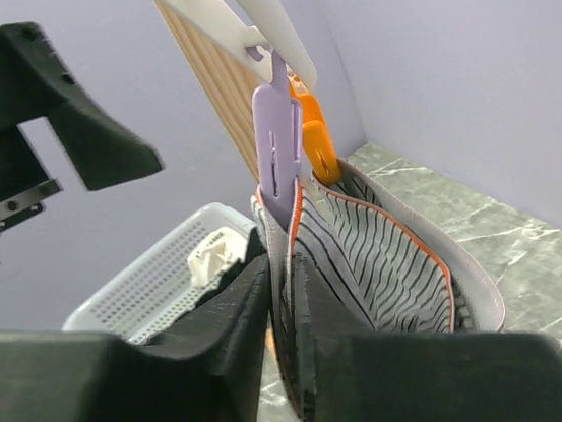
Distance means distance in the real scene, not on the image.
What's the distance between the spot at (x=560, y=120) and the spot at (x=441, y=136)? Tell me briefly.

Approximately 22.3 centimetres.

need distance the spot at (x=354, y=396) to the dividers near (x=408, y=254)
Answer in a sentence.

I can't tell, because I don't see any dividers.

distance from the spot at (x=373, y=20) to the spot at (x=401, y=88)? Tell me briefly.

About 12.1 centimetres apart.

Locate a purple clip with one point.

(x=277, y=142)

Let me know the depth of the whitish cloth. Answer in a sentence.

Its depth is about 74.8 centimetres.

